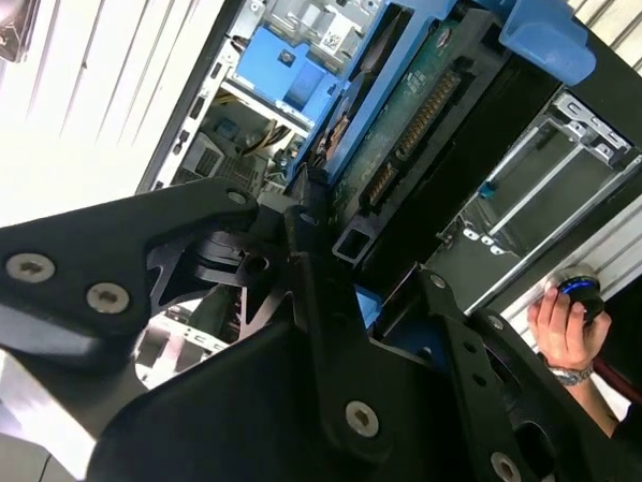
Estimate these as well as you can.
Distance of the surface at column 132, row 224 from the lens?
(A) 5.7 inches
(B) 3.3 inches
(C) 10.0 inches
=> B
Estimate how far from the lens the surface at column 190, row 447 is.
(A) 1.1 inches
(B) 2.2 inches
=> B
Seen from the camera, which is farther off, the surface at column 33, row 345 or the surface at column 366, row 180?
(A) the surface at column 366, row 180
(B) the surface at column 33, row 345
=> A
